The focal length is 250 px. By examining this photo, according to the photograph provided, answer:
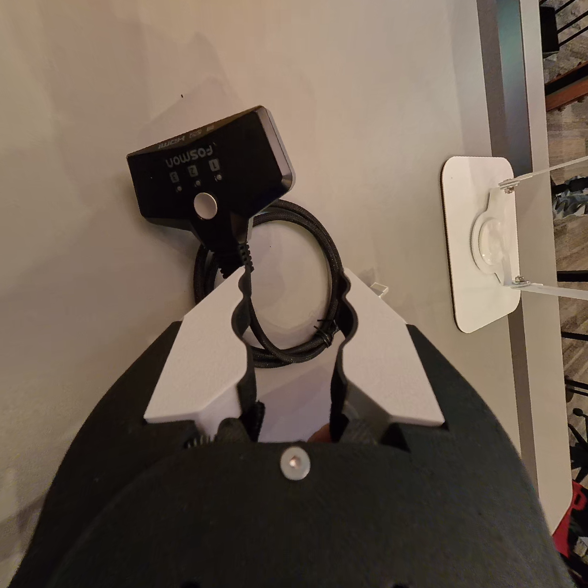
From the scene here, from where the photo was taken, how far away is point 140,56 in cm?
16.0

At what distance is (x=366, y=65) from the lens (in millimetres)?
242

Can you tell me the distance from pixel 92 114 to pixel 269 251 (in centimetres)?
13.7

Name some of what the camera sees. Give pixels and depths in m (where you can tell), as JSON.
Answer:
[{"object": "pale table", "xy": [366, 111], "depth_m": 0.244}, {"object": "clear bracket", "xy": [480, 245]}, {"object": "black HDMI switch", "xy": [206, 173], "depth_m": 0.131}]

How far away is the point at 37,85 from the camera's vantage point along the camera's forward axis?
0.456 ft

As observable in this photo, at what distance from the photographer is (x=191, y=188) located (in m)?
0.135

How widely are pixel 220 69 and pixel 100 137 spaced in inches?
3.90

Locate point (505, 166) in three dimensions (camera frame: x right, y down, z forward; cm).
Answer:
(30.4, -18.4, 35.5)

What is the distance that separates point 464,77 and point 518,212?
8.31 inches

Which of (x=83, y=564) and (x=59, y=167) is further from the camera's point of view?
(x=59, y=167)

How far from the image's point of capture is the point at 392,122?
26.1 centimetres

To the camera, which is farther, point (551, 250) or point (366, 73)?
point (551, 250)

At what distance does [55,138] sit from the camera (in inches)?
5.64

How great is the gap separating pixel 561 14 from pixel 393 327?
347.9 centimetres

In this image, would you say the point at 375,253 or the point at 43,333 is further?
the point at 375,253

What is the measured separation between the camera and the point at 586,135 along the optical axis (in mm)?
2223

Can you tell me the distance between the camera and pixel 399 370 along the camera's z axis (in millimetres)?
74

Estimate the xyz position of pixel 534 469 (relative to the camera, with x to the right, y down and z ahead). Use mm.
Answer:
(435, 316, 445)
